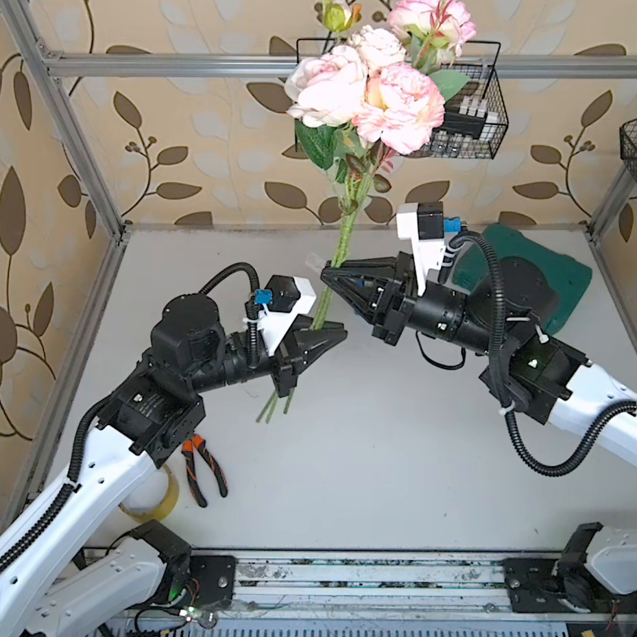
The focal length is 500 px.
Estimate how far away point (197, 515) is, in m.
0.821
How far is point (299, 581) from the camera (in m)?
0.760
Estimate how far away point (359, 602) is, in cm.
74.0
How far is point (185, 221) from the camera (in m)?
1.240
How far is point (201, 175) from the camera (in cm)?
114.1
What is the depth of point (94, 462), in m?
0.470
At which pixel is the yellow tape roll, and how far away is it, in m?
(164, 508), 0.805 m
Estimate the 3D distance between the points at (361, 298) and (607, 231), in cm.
93.5
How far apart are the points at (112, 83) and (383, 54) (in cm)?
75.0
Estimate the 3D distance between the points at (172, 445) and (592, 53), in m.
0.960
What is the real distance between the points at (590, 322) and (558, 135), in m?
0.400
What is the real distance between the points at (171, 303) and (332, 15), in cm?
31.3
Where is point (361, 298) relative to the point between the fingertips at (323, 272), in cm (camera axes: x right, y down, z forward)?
4.4, 3.0, 1.2
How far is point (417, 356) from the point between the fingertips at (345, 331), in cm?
9.3
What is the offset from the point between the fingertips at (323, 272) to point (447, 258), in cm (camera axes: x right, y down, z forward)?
13.0, -1.4, -3.8
